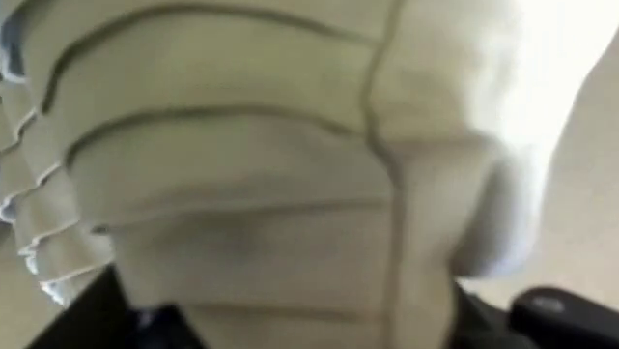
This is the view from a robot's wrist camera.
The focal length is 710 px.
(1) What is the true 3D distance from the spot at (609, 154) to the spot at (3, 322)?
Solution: 54.4 centimetres
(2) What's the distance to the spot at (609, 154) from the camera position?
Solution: 60.4 centimetres
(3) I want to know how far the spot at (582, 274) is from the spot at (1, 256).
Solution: 51.1 centimetres
